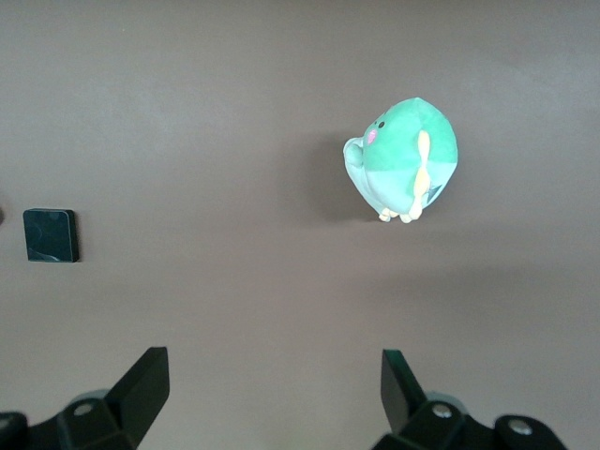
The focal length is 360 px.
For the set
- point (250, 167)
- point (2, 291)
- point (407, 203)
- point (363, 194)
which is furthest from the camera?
point (2, 291)

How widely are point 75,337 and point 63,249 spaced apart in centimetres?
16.0

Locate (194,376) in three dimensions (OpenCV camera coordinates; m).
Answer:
(-0.187, 0.260, 0.625)

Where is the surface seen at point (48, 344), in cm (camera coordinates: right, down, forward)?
(-43.6, 20.3, 61.7)

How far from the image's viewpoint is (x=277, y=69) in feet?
1.737

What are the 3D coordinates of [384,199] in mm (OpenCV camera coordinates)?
(96, -32, 423)

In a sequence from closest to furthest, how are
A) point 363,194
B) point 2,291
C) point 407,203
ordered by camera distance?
point 407,203, point 363,194, point 2,291

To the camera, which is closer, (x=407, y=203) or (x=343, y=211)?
(x=407, y=203)

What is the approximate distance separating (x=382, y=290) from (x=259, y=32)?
1.428 ft

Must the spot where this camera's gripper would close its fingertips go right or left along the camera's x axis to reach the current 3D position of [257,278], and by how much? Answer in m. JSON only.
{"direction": "left", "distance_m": 0.062}

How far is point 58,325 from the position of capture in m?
0.610

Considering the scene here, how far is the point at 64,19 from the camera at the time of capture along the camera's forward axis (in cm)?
51.8

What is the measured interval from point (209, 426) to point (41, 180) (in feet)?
1.640

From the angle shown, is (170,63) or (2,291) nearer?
(170,63)

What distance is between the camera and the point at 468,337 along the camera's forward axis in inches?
23.84

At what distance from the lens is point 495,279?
586 millimetres

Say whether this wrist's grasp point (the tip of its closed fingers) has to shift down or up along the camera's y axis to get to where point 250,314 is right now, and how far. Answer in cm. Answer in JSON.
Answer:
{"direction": "down", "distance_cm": 8.6}

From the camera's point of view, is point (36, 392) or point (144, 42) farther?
point (36, 392)

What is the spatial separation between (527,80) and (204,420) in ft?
2.505

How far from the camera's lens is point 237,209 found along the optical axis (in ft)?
1.866

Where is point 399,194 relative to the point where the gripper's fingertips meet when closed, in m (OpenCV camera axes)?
(0.118, -0.095, 0.234)

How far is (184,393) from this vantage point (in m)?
0.632

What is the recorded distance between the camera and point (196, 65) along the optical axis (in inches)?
20.82

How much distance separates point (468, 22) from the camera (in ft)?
1.690

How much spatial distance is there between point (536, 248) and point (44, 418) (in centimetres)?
89.4

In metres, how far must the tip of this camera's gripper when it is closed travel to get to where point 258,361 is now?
0.490

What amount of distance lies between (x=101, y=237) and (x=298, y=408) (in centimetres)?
44.0
